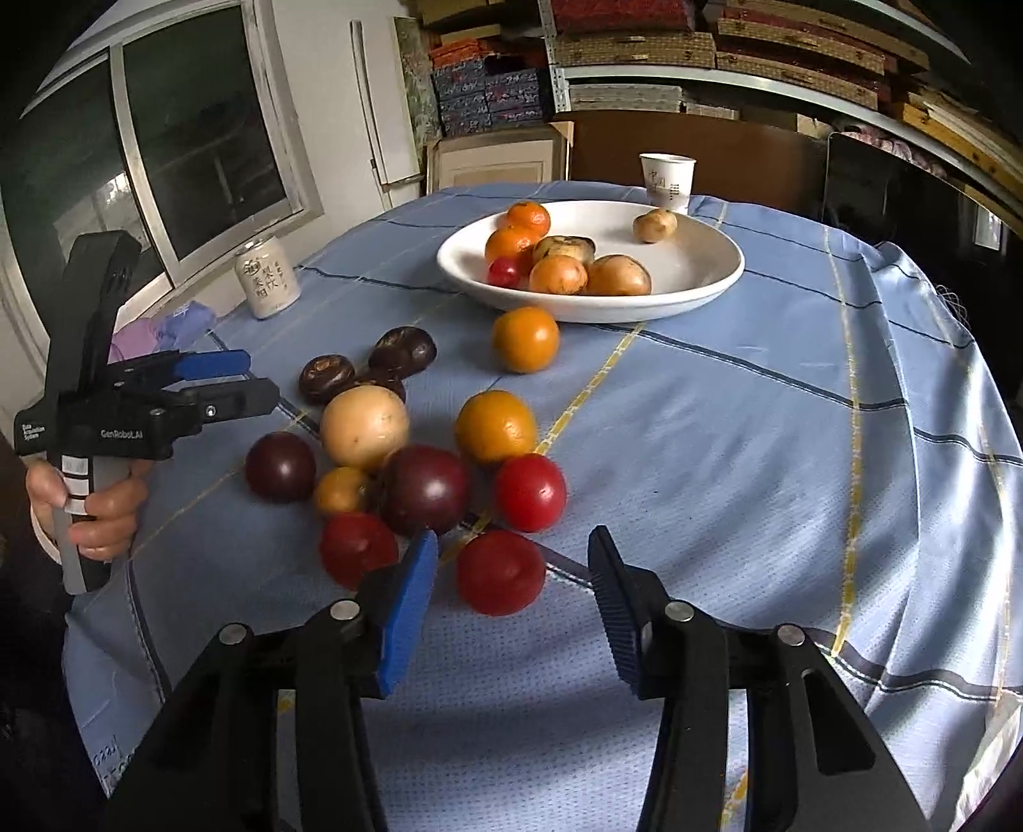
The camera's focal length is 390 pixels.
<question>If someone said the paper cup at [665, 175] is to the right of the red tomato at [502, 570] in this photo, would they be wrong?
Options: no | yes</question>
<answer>no</answer>
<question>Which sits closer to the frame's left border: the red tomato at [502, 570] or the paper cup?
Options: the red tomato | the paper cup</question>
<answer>the red tomato</answer>
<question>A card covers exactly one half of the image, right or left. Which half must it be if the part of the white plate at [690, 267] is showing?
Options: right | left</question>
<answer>left</answer>
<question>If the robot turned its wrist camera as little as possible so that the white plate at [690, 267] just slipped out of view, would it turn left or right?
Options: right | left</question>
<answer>left</answer>
